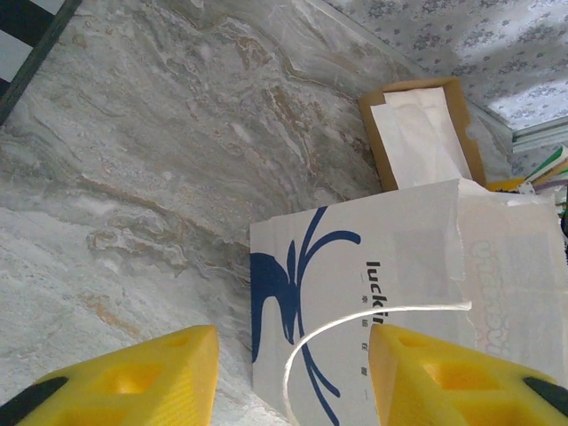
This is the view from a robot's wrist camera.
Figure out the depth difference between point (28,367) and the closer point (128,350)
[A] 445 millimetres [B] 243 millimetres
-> B
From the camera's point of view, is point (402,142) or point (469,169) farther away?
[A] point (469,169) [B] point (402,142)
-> A
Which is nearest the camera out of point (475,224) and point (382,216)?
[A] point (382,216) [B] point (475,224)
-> A
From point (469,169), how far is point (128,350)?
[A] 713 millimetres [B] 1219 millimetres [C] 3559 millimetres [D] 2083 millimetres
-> A
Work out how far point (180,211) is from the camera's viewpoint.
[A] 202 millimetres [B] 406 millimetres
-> B
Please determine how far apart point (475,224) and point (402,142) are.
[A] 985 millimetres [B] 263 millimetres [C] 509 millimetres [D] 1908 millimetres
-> B
